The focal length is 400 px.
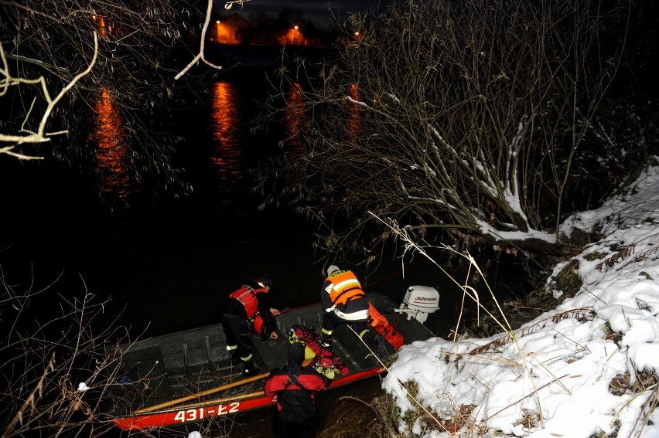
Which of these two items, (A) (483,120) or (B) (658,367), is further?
(A) (483,120)

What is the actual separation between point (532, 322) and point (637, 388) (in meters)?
1.57

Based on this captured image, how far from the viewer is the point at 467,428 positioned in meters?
3.17

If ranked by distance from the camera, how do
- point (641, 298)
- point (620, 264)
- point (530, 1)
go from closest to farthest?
point (641, 298)
point (620, 264)
point (530, 1)

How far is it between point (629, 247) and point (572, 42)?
308 centimetres

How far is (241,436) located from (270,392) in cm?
121

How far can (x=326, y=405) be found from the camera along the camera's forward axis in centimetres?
665

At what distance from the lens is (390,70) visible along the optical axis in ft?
22.3

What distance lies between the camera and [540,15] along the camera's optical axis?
658cm

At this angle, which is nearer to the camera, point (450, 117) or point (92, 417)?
point (92, 417)

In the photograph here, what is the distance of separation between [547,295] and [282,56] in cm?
509

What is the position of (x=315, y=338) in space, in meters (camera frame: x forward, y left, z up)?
(7.12, 0.24, -2.12)

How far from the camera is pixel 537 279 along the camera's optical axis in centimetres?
888

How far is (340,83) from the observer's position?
6.99 metres

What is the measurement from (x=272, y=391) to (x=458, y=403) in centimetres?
259

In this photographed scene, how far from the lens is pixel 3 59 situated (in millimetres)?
1453

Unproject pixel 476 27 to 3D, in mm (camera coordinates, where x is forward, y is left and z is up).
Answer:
(6121, -2231, 2919)

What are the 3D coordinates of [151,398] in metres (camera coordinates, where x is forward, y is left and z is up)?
(6.02, 2.66, -2.70)

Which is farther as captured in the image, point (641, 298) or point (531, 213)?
point (531, 213)

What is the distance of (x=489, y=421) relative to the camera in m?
3.19

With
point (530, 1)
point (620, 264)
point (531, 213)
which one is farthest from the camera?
point (531, 213)

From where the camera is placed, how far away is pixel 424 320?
785 centimetres

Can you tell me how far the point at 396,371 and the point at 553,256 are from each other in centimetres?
374
